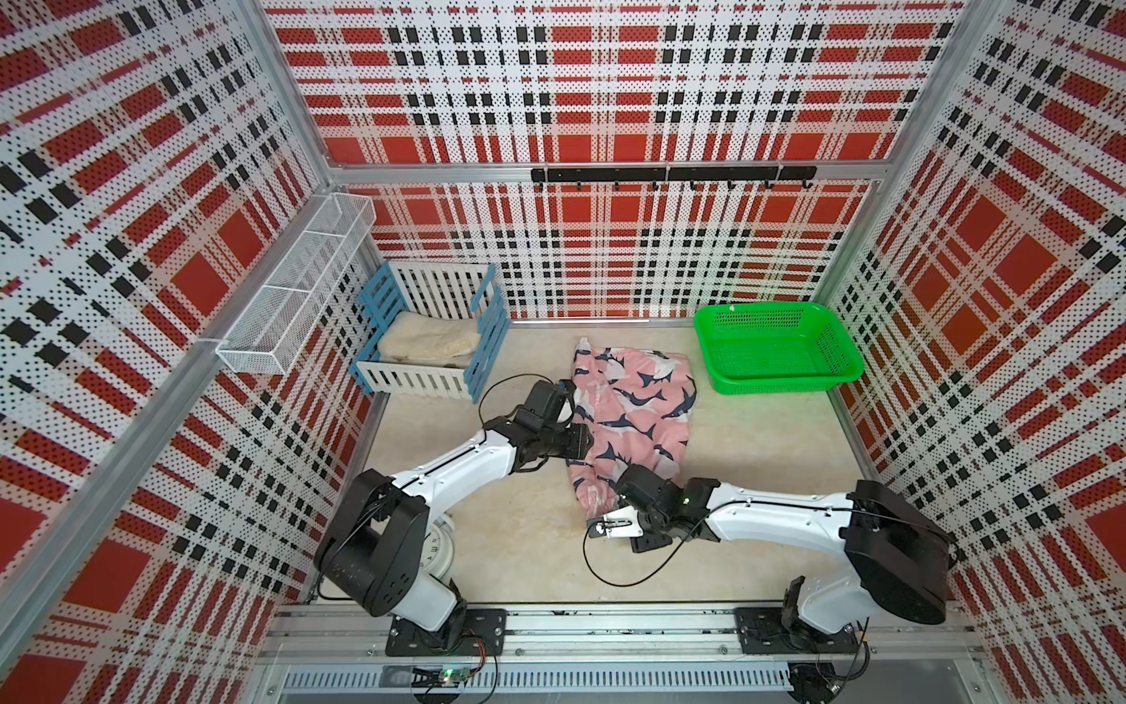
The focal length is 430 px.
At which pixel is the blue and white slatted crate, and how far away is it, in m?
(430, 327), 1.175 m
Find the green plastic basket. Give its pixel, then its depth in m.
(771, 348), 1.195 m
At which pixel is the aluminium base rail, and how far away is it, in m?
(505, 653), 0.739 m
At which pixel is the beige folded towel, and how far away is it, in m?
(409, 336), 1.140 m
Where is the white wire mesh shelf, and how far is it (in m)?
(270, 330), 0.705 m
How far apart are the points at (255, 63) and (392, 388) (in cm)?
66.8
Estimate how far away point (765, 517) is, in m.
0.53
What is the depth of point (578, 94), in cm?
81.6
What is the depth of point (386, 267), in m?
1.12
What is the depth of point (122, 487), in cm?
49.8
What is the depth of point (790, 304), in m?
1.21
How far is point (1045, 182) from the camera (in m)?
0.63
